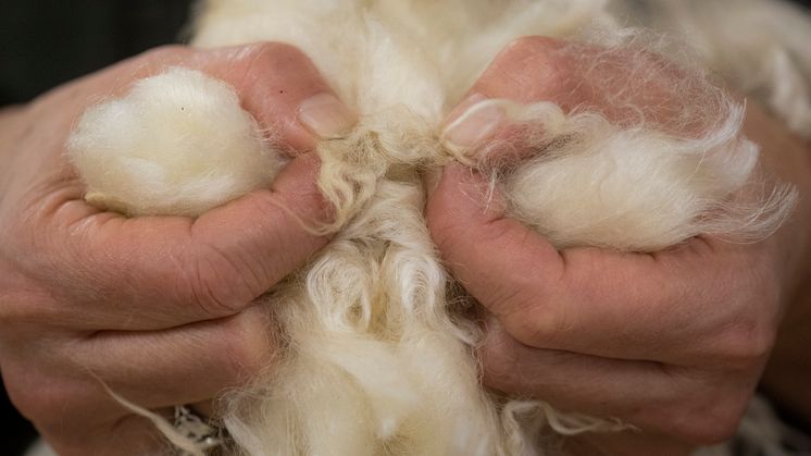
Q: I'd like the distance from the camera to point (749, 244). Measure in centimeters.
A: 35.8 cm.
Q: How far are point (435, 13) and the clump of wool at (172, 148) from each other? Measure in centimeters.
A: 10.1 cm.
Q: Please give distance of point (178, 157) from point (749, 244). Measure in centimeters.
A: 16.5 cm.
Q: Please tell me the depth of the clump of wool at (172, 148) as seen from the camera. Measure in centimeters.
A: 33.1 cm.
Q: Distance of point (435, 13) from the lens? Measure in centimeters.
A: 38.6 cm.
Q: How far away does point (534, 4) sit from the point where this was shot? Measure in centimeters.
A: 38.8 cm.
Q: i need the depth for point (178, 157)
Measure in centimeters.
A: 33.1 cm.
